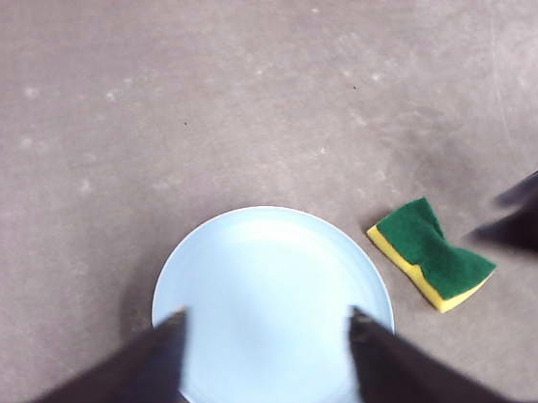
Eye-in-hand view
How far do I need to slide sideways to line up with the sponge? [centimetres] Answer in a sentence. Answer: Seen from the wrist camera, the sponge is offset from the fingertips by 16.4 cm to the right.
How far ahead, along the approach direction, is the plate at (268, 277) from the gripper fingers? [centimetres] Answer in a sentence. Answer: The along-axis distance from the fingertips to the plate works out to 24.6 cm.
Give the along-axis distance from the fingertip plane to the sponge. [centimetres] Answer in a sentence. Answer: The approach-axis offset between the TCP and the sponge is 24.7 cm.
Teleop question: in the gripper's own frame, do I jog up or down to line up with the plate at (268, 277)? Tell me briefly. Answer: It's down.
